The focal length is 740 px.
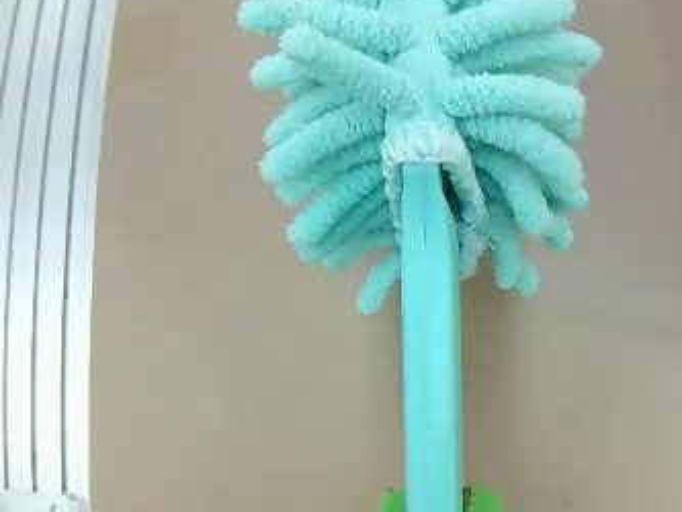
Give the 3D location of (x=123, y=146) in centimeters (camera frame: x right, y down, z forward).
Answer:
(-13.6, -6.9, 44.7)

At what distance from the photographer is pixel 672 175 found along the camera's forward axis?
0.39 metres

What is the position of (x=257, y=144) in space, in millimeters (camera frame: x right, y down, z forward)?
(-50, -66, 431)

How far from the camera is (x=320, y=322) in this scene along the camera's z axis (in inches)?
15.97

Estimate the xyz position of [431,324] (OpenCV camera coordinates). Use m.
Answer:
(0.015, 0.011, 0.123)

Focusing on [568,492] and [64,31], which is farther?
[64,31]

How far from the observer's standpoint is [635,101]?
1.303 feet

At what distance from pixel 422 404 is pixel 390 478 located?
0.919 ft

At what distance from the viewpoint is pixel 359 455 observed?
38.9 centimetres

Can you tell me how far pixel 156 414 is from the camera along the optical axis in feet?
1.35

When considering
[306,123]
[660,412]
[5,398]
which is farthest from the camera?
[5,398]

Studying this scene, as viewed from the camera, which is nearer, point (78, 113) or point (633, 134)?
point (633, 134)

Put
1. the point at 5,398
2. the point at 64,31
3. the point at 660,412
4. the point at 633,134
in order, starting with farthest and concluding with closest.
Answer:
1. the point at 64,31
2. the point at 5,398
3. the point at 633,134
4. the point at 660,412

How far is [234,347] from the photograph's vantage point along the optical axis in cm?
41.2

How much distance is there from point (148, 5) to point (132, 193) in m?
0.13

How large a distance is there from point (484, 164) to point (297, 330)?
0.28 metres

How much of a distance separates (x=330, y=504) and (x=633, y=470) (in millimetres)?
166

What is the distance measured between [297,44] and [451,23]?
29 mm

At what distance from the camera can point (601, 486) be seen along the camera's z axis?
0.36 meters

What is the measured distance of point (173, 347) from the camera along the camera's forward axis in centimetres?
41.8

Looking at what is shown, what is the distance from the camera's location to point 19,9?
2.161 ft

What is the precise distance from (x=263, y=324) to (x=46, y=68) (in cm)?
39.0

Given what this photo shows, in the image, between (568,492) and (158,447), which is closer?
(568,492)
